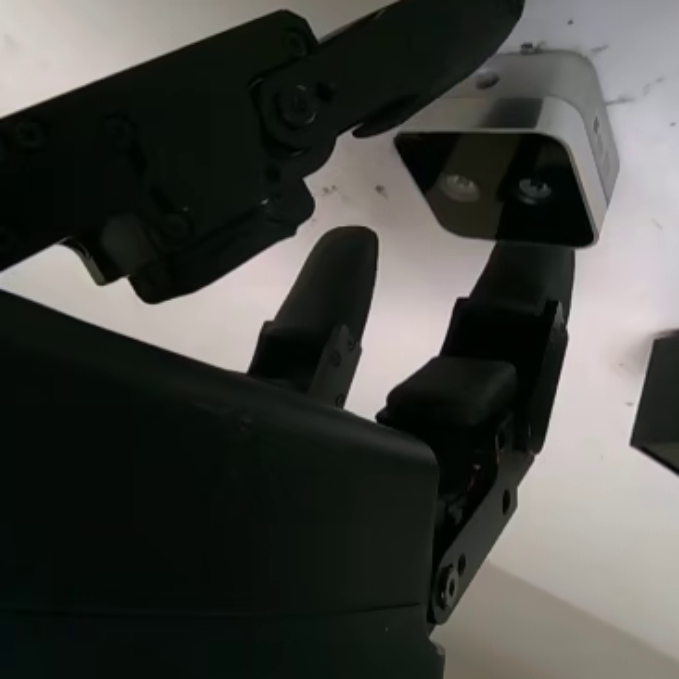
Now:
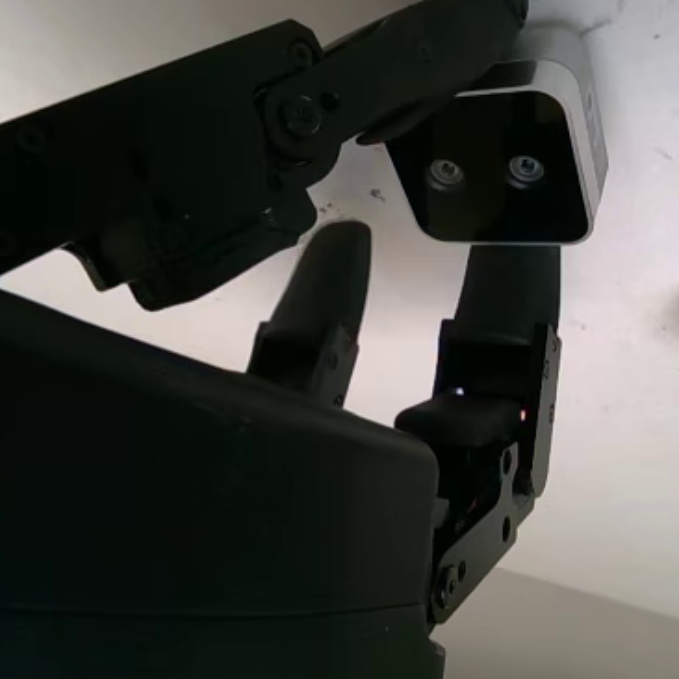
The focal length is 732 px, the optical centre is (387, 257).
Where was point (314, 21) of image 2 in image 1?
hidden
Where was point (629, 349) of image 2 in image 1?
[585, 375]
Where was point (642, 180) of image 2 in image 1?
[631, 239]
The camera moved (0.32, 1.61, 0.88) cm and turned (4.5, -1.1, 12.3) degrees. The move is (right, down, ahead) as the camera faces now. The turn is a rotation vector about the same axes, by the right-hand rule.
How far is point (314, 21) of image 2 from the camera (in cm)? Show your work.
In image 1: hidden, so can't triangulate
Depth by eye ≈ 16.5 cm
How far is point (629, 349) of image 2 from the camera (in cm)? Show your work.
In image 1: (585, 375)
Lens distortion: small
With the camera's turn undone = (585, 375) rotated by (-4.5, 1.1, -12.3) degrees = (630, 388)
Shift in y = 388 - 349 = 39 px
Pixels from centre = 388 - 257 = 131 px
Depth = (focal length * move down - pixels from centre * move ahead) / shift = (732 * 1.61 - 131 * 0.88) / 39 = (1178.52 - 115.28) / 39 = 1063.24 / 39 = 27.3 cm
